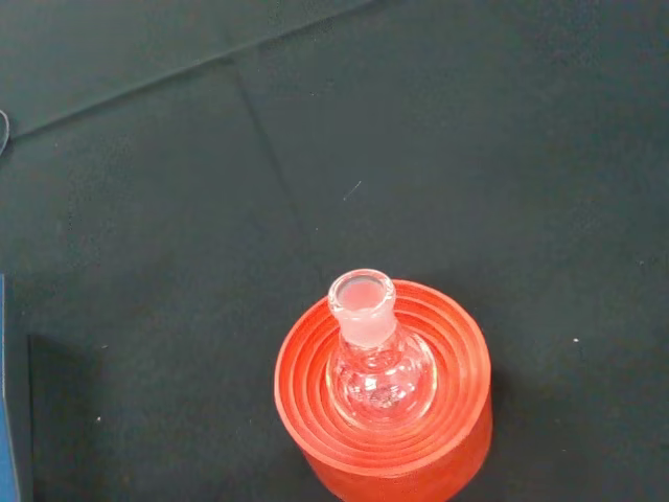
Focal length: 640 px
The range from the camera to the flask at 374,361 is 26.4cm.
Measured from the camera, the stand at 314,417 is 28.1cm away.
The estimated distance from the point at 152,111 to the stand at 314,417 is 33.5cm.
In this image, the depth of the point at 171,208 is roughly 44.5cm.
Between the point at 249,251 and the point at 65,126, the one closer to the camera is the point at 249,251.
